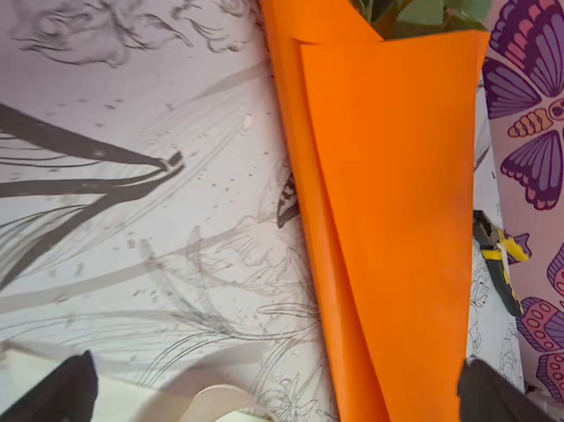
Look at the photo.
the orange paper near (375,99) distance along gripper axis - 8 in.
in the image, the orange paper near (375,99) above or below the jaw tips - Above.
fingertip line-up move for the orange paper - Right: 3 in, then up: 0 in.
